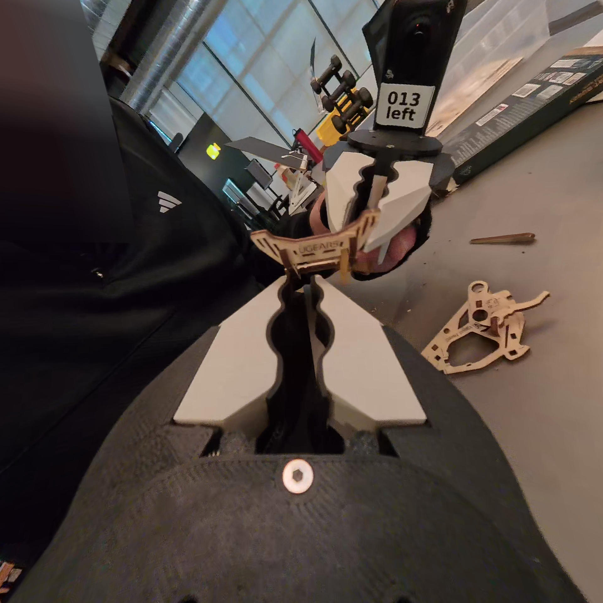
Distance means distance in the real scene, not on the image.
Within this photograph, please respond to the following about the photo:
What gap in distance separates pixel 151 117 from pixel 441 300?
5.515m

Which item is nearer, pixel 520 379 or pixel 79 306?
pixel 520 379

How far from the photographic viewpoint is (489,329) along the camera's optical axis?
0.574ft

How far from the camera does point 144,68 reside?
3.414 m

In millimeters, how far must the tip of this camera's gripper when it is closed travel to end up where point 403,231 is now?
99

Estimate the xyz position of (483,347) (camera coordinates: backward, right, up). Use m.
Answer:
(-0.181, 0.130, -0.033)

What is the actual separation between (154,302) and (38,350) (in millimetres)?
86

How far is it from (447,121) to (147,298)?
0.586 m

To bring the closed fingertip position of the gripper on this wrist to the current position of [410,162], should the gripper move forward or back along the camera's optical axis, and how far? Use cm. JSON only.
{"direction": "forward", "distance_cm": 2.2}

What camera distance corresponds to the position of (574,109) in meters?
0.262

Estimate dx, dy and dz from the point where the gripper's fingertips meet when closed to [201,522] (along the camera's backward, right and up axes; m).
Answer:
(0.109, -0.018, -0.053)

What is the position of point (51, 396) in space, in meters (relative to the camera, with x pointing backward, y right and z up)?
(-0.168, -0.166, -0.063)

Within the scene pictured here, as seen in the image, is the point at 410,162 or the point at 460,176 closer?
the point at 410,162

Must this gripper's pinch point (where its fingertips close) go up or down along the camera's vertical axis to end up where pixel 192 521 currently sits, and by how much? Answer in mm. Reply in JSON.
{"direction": "down", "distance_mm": 53}

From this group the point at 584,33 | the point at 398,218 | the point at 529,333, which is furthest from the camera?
the point at 584,33

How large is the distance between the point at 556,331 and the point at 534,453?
0.075 metres

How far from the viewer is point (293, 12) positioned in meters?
3.783

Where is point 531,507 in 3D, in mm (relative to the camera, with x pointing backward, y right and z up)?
(-119, 108, -97)

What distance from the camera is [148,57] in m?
3.365

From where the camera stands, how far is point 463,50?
406mm

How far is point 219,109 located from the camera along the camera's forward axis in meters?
4.301

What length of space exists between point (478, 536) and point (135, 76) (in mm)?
5146

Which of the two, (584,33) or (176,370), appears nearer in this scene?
(176,370)

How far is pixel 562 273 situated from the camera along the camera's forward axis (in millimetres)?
175

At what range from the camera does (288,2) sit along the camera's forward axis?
372.5cm

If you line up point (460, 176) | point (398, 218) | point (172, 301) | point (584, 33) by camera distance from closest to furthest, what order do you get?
point (398, 218), point (172, 301), point (460, 176), point (584, 33)

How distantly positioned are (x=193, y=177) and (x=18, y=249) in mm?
218
